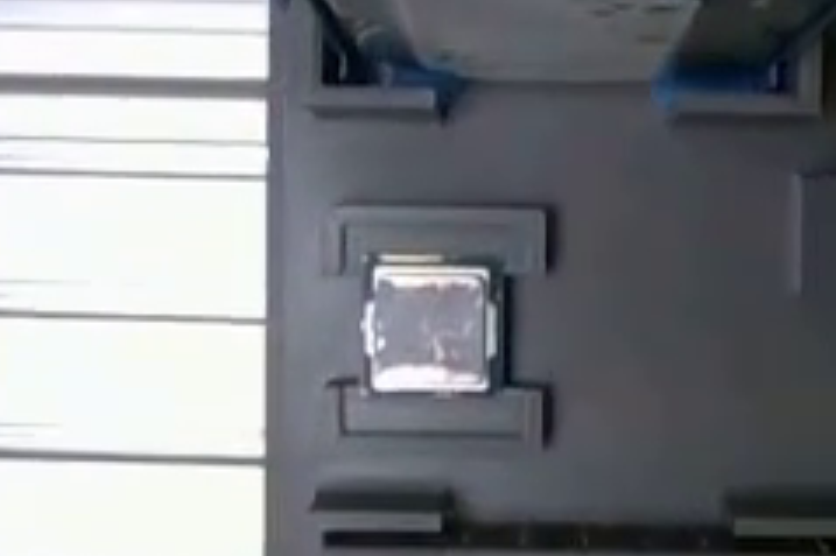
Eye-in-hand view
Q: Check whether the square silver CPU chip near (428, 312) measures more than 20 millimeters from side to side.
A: Yes
